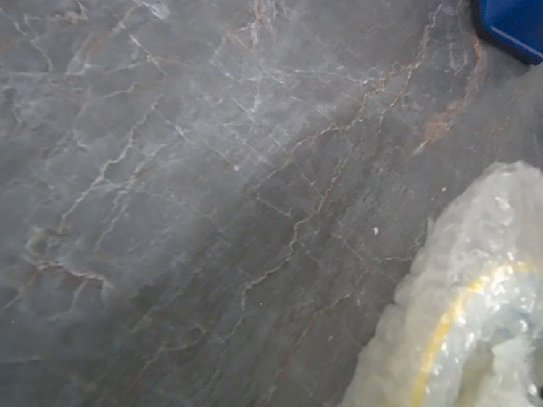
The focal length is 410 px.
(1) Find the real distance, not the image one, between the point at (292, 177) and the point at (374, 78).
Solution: Roughly 66 millimeters.
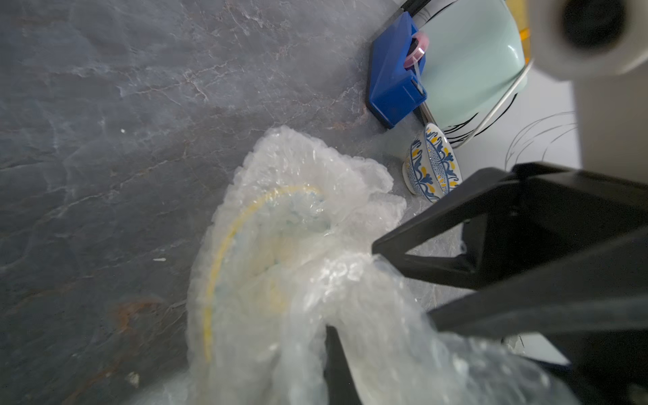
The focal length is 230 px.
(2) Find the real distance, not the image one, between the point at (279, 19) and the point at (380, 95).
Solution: Roughly 147 millimeters.
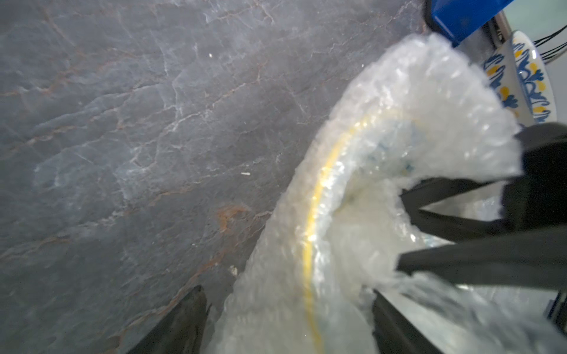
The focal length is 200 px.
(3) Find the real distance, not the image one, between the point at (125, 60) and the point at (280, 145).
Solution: Roughly 93 millimeters.
